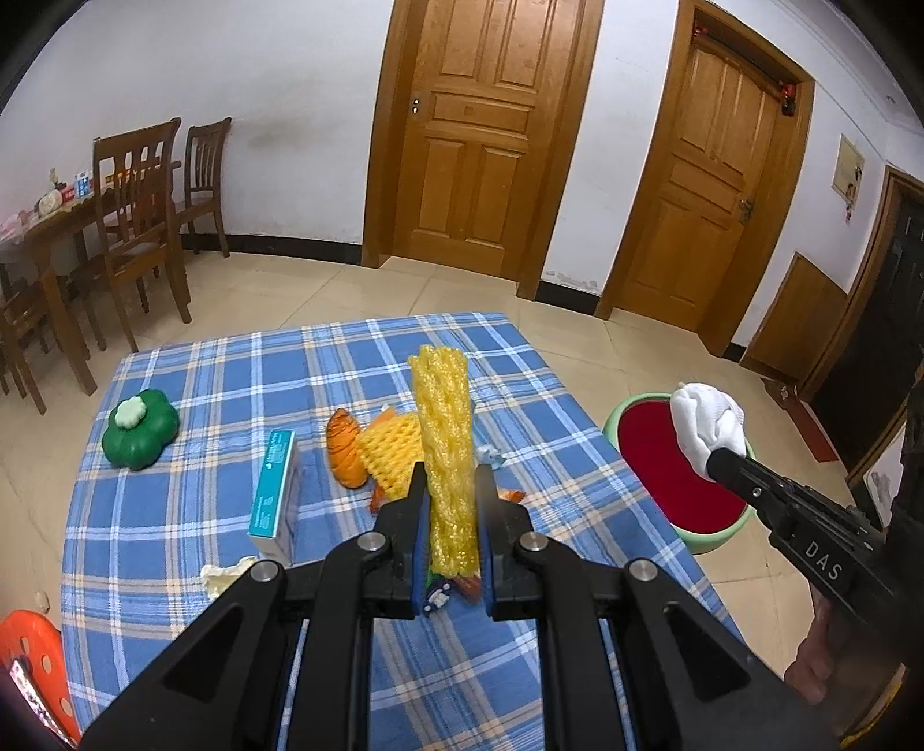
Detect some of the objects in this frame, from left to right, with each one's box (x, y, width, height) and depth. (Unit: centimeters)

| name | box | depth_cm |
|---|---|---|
| brown wooden chair | [177, 117, 55, 141] | 135.9 |
| teal and white box | [248, 429, 53, 138] | 18.2 |
| orange croissant | [326, 408, 42, 81] | 26.4 |
| brown wooden door | [393, 0, 191, 279] | 193.9 |

